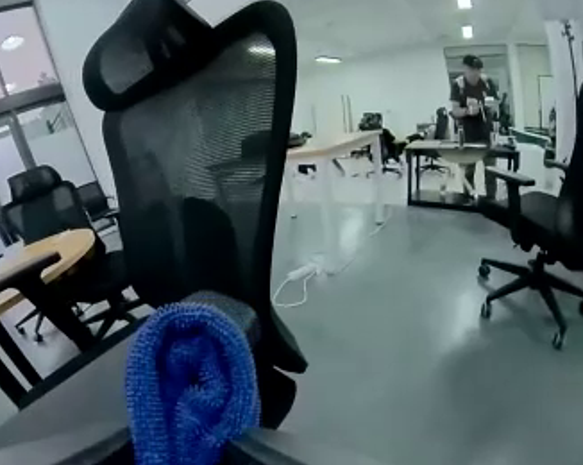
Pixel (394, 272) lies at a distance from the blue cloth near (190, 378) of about 179.5 cm.
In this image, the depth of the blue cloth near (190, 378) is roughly 8.0 cm.
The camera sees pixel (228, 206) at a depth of 40.9 cm.
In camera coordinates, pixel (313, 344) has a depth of 121.7 cm.
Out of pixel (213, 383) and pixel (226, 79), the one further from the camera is pixel (226, 79).
